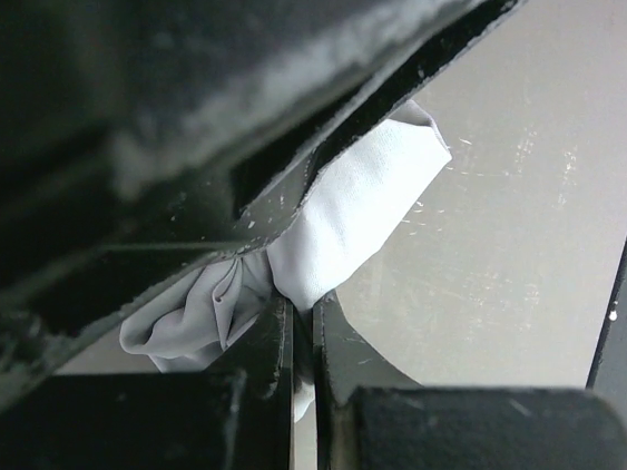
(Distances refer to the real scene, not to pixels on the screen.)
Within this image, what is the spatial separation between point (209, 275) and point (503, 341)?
0.13m

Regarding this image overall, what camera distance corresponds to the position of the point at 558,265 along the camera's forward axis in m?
0.19

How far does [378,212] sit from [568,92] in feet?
0.39

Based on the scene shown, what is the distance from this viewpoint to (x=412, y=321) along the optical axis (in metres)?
0.18

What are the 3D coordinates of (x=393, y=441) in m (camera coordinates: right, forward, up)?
(0.006, 0.031, -0.015)

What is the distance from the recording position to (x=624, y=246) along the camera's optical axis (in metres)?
0.20

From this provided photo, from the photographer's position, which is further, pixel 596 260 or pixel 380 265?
pixel 596 260

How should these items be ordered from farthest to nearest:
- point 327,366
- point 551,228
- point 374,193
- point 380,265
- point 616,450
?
point 551,228
point 380,265
point 374,193
point 327,366
point 616,450

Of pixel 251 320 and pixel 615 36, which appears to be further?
pixel 615 36

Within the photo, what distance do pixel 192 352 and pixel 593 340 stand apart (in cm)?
18.3

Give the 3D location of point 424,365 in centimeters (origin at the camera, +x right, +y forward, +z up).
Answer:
(4.6, 18.0, -5.4)

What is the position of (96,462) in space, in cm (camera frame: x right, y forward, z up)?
(-1.5, 3.0, -1.6)

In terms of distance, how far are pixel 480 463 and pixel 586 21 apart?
0.694 ft

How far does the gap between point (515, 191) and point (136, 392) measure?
0.594ft

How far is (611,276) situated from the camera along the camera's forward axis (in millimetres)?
204

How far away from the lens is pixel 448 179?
17.2cm

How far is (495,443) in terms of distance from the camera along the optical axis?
1.22 inches

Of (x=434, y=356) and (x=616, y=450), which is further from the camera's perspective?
(x=434, y=356)

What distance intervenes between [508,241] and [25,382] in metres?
0.18

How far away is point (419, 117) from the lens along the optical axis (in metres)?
0.13

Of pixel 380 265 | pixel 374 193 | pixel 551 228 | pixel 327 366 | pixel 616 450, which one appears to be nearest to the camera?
pixel 616 450

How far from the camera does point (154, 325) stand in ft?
0.46

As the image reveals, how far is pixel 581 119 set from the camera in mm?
188
